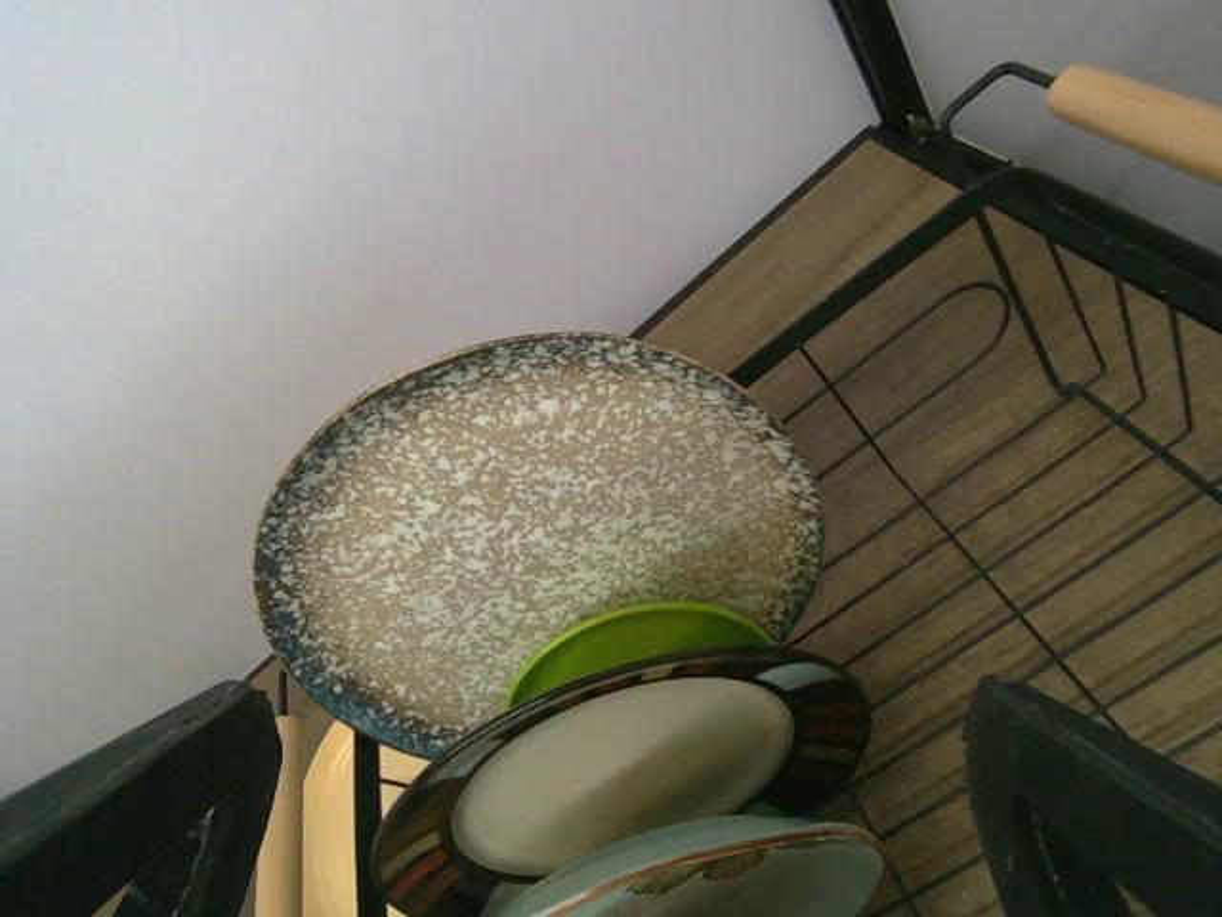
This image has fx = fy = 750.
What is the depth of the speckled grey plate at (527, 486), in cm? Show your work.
Real size ≈ 25.6 cm
Edges: (262, 616), (789, 439)
Size in pixels = √((789 − 262)² + (616 − 439)²) = 556 px
Distance from the camera = focal length × real size ÷ size in pixels = 750 × 25.6 ÷ 556 = 34.5 cm
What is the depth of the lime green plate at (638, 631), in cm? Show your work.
Real size ≈ 10.8 cm
Edges: (523, 667), (738, 615)
Size in pixels = √((738 − 523)² + (667 − 615)²) = 221 px
Distance from the camera = focal length × real size ÷ size in pixels = 750 × 10.8 ÷ 221 = 36.7 cm
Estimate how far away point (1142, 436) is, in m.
0.363
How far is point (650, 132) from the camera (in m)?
0.598
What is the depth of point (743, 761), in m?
0.353
